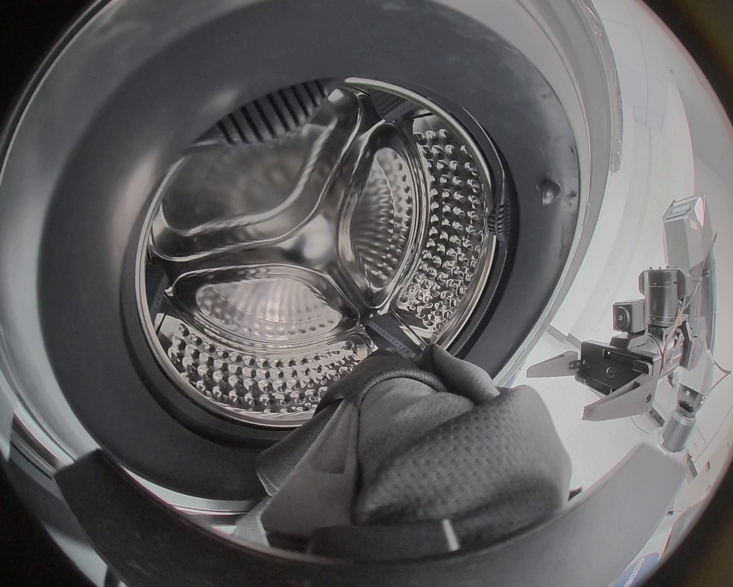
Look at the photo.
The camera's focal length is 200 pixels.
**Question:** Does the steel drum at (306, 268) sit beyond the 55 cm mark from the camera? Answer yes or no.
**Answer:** No

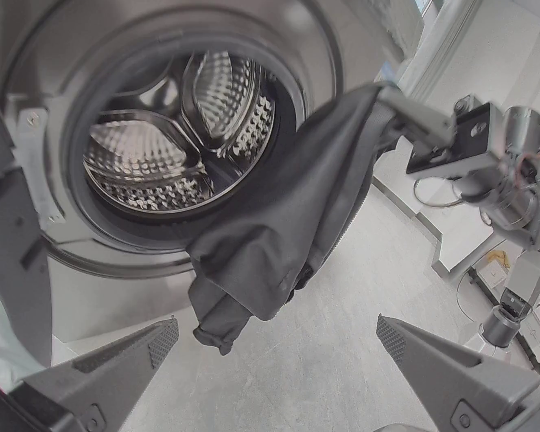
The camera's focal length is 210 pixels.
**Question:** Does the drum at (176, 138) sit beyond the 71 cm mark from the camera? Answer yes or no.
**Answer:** No

